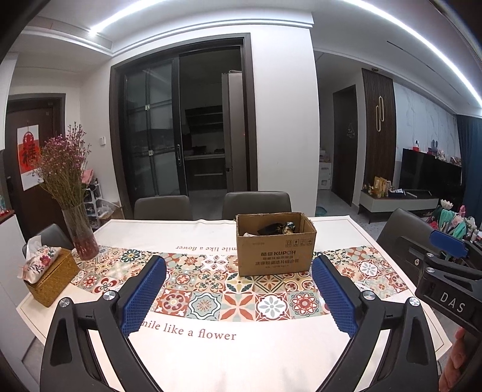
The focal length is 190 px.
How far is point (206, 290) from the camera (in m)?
0.50
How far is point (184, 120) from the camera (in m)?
3.45
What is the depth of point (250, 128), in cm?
152.2
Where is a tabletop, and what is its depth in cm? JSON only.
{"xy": [210, 355], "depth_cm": 30.1}
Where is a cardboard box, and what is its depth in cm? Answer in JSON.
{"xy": [276, 251], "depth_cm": 51.0}
